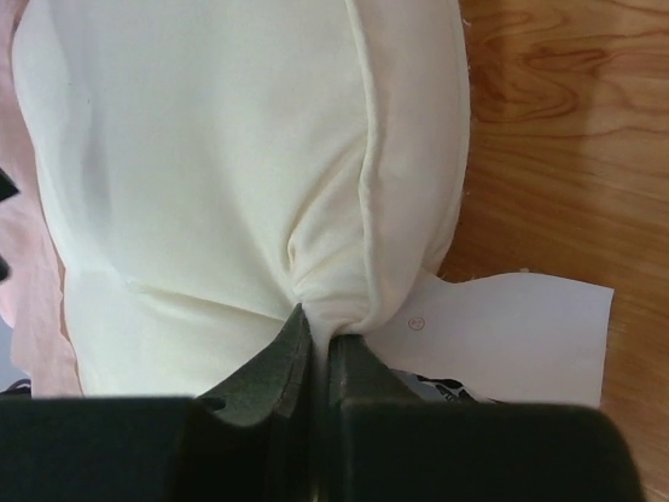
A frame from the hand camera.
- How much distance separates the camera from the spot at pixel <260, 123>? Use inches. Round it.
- Estimated at 5 inches.
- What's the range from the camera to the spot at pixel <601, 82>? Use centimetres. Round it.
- That's 13 centimetres.
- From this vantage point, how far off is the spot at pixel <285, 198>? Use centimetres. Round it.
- Its depth is about 13 centimetres.
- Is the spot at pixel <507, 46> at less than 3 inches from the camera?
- No
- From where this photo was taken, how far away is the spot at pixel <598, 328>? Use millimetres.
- 146 millimetres or so.
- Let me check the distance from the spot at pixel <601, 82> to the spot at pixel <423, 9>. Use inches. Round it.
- It's about 2 inches.
